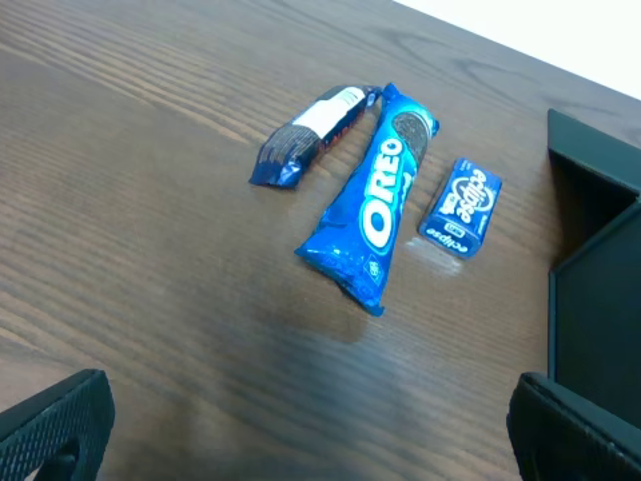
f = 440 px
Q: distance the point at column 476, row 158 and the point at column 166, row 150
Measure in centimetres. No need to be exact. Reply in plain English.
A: A straight line from the point at column 476, row 158 to the point at column 166, row 150 would be 25cm long.
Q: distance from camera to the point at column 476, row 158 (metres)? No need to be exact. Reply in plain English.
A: The depth of the point at column 476, row 158 is 0.38m.
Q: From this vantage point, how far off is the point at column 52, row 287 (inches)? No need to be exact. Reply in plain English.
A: From the viewpoint of this photo, the point at column 52, row 287 is 8in away.
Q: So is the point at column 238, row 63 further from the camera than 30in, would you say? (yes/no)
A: No.
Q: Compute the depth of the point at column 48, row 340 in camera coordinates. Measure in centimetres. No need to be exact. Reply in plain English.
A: The point at column 48, row 340 has a depth from the camera of 20cm.
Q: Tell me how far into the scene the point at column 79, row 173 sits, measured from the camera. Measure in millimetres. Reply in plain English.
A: Measured from the camera, the point at column 79, row 173 is 256mm away.
